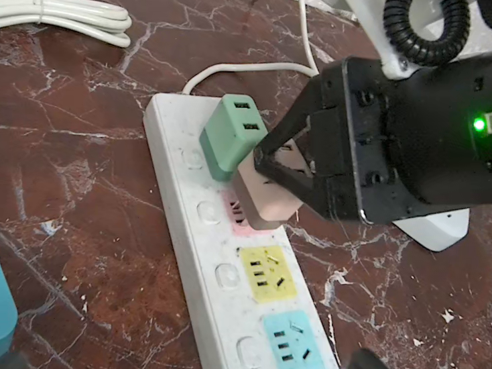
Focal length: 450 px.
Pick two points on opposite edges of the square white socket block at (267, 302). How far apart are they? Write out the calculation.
Actual size ≈ 8.1 cm
Opposite edges: (191, 321), (309, 293)
Size in the image = √((309 − 191)² + (321 − 293)²) = 121 px
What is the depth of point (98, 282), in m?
0.281
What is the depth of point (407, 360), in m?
0.336
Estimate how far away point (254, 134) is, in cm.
30.2
